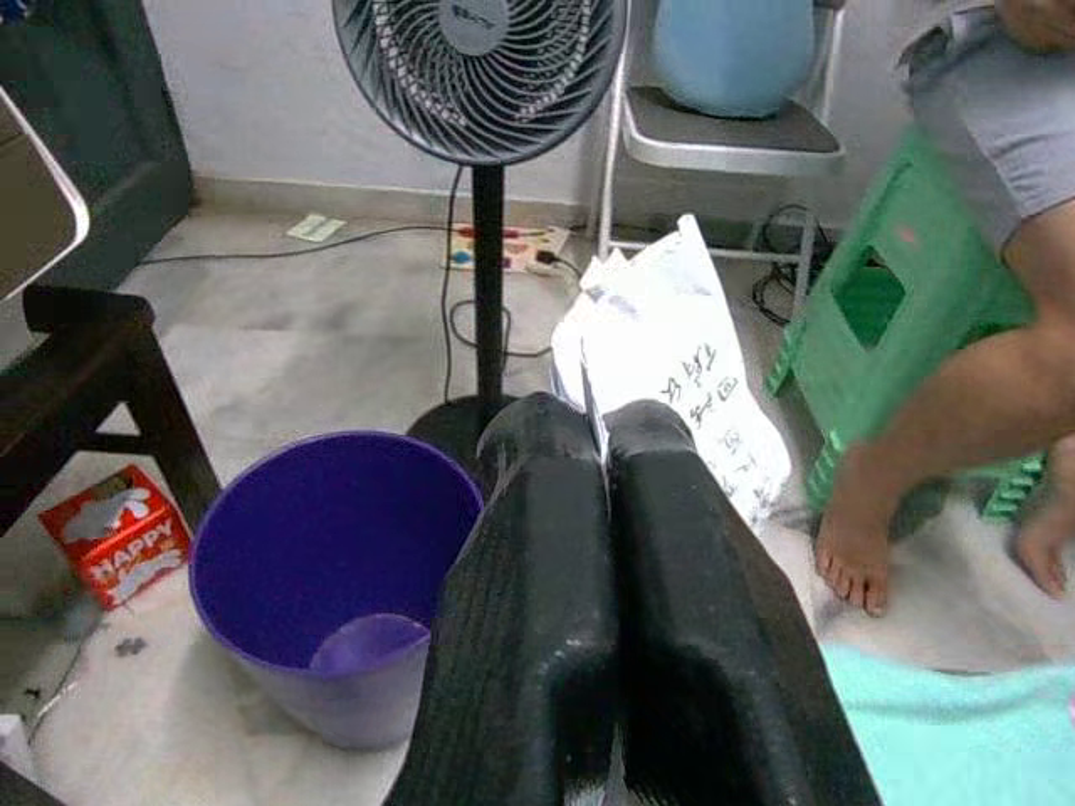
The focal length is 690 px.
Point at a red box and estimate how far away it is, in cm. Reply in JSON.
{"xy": [121, 533], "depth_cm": 85.4}
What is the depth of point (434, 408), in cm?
115.1
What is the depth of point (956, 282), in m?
0.808
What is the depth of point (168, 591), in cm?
92.1
